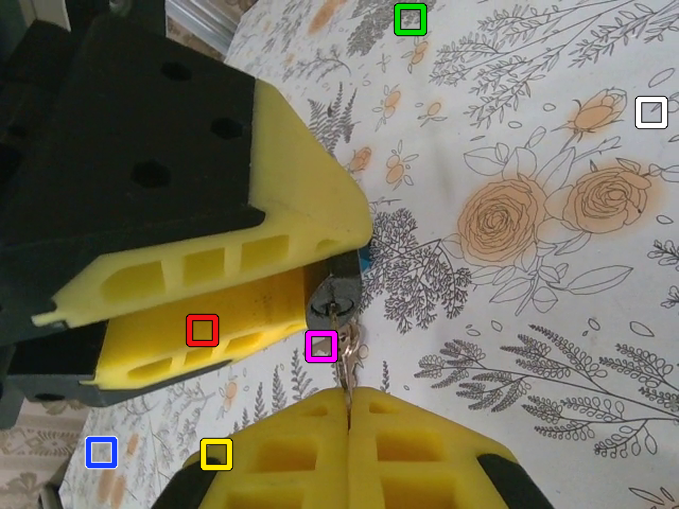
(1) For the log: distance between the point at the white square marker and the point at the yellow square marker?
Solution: A straight line from the point at the white square marker to the point at the yellow square marker would be 17.6 cm long.
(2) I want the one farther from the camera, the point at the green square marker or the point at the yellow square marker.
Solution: From the camera's viewpoint, the farther of the point at the green square marker and the point at the yellow square marker is the point at the green square marker.
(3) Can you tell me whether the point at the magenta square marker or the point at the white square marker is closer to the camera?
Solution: Between the point at the white square marker and the point at the magenta square marker, the nearer to the camera turns out to be the point at the white square marker.
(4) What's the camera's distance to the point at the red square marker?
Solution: The z-distance from the camera to the point at the red square marker is 10.1 cm.
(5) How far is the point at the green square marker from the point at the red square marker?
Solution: The vector from the point at the green square marker to the point at the red square marker has a length of 27.4 cm.
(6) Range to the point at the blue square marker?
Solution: The point at the blue square marker appears at a camera distance of 43.2 cm.
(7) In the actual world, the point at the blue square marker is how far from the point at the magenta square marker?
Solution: The distance separating the point at the blue square marker and the point at the magenta square marker is roughly 35.1 cm.
